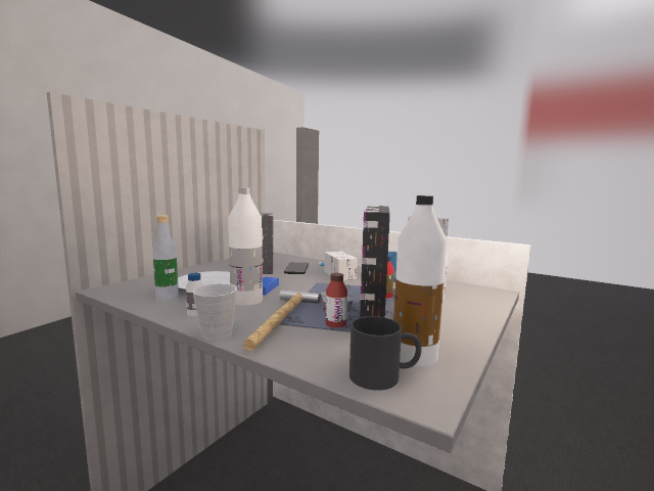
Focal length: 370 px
Question: Tell me by how much the spot at pixel x=514, y=453 is farther from the camera than the spot at pixel x=342, y=255. Answer in cm.
Answer: 27.8 centimetres

Question: What depth would a depth sensor at the camera report for the box at x=374, y=261, in cm?
Answer: 78.0 centimetres

Question: Camera distance of the bottle at x=420, y=282, in cm?
Answer: 64.8 centimetres

Question: please estimate depth for the spot at pixel x=544, y=412
Answer in cm.
Answer: 185.5 centimetres

Question: Depth to the spot at pixel x=380, y=216, please. Answer in cm.
Answer: 76.2 centimetres

Question: Which is closer: the spot at pixel x=167, y=225, the spot at pixel x=364, y=326?
Answer: the spot at pixel x=364, y=326

